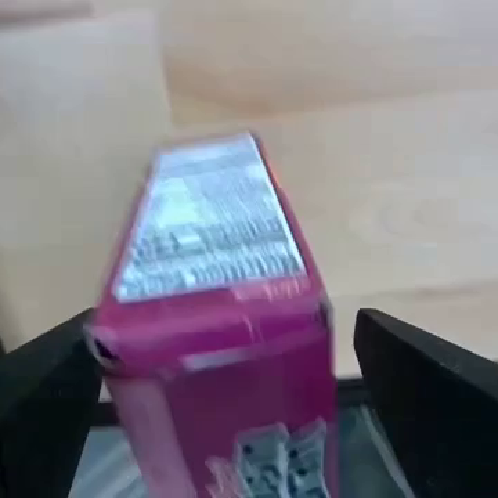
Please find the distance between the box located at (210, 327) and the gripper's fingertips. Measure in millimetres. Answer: 31 millimetres
